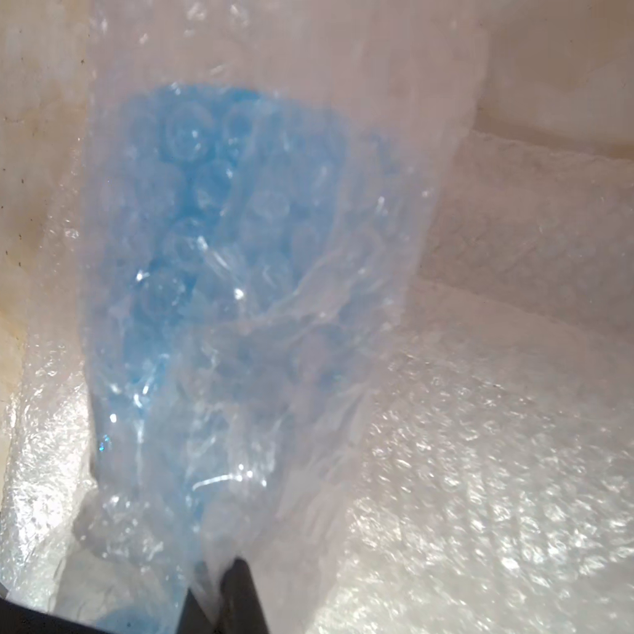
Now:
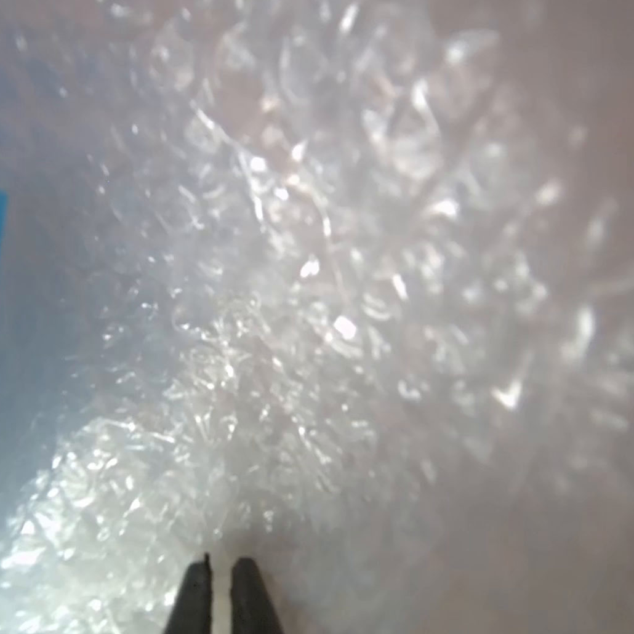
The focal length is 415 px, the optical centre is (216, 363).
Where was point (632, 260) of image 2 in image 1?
out of view
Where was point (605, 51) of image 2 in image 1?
out of view
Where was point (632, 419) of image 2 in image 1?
out of view
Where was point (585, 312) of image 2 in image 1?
out of view
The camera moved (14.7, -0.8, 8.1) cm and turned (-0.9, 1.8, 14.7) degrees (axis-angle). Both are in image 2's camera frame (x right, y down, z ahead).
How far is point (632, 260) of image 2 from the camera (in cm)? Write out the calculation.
In image 1: out of view, so can't triangulate
Depth ~ 7.7 cm
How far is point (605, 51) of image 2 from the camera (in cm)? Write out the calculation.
In image 1: out of view, so can't triangulate
Depth ~ 7.4 cm
